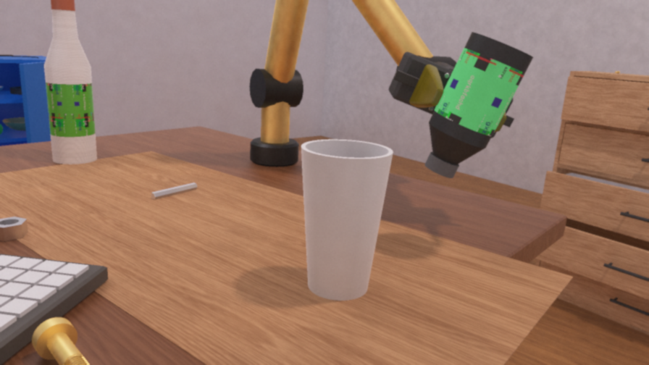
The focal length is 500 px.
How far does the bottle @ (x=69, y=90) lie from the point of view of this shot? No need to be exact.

In camera coordinates, the bottle @ (x=69, y=90) has a depth of 709 mm.

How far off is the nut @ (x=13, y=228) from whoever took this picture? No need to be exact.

The distance from the camera to the nut @ (x=13, y=228) is 463 mm.

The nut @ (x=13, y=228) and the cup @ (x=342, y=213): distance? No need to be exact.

Measured point to point, the nut @ (x=13, y=228) and the cup @ (x=342, y=213) are 315 mm apart.

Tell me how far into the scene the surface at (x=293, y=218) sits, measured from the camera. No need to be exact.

The surface at (x=293, y=218) appears at a camera distance of 563 mm.

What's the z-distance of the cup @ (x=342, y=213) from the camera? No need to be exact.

The cup @ (x=342, y=213) is at a depth of 363 mm.

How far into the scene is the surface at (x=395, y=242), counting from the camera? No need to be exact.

The distance between the lens and the surface at (x=395, y=242) is 509 mm.

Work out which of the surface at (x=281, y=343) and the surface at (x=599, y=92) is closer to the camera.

Looking at the surface at (x=281, y=343) and the surface at (x=599, y=92), the camera sits closer to the surface at (x=281, y=343).

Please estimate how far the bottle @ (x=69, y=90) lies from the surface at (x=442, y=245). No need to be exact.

Measured point to point, the bottle @ (x=69, y=90) and the surface at (x=442, y=245) are 553 mm apart.

